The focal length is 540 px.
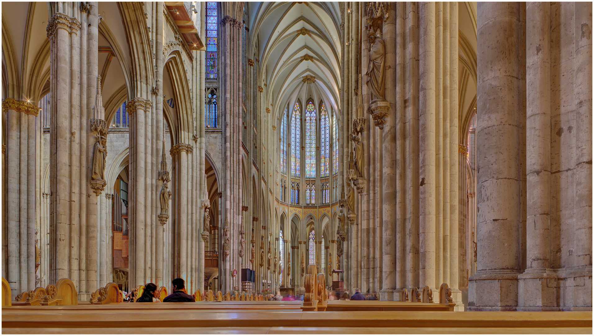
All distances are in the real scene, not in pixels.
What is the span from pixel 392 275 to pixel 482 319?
747cm

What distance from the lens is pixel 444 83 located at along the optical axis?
9.64m

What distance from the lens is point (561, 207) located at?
4477mm

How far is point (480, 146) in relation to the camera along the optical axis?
16.7ft

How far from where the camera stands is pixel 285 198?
173ft

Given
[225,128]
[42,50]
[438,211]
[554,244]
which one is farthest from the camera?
[225,128]

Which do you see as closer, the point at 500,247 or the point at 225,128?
the point at 500,247

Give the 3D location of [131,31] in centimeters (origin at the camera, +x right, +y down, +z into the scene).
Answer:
(-538, -443, 1766)

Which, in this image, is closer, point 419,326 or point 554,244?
point 419,326

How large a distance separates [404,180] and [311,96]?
1751 inches

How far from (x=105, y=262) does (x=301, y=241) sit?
97.6 feet

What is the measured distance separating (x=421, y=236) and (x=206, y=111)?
23.3 metres

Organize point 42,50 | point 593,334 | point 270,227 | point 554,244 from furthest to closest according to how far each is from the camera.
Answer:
point 270,227 → point 42,50 → point 554,244 → point 593,334

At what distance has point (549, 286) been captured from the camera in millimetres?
4352

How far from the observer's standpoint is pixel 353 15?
22.5 meters

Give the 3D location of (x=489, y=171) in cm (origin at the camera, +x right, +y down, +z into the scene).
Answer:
(176, 3, 498)

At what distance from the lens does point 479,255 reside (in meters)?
5.01

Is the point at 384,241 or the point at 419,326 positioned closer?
the point at 419,326

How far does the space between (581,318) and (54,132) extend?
1200cm

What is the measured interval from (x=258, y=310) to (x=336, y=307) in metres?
1.90

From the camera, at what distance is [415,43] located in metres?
9.66

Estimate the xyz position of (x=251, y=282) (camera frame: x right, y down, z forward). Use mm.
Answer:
(-3007, 7517, 35844)

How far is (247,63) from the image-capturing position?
3584cm
